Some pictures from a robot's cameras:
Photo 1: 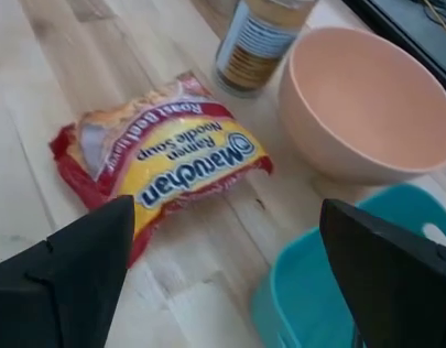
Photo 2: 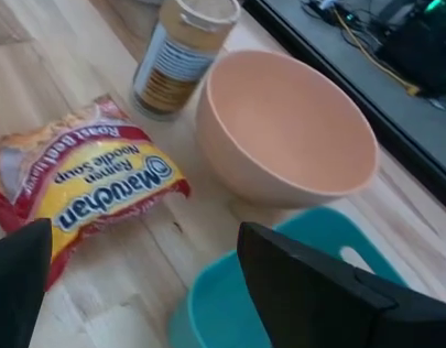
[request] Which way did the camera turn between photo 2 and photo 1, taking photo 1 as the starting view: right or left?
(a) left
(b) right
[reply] b
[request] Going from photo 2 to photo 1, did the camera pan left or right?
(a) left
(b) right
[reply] a
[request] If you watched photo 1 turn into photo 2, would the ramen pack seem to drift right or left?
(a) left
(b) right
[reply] a
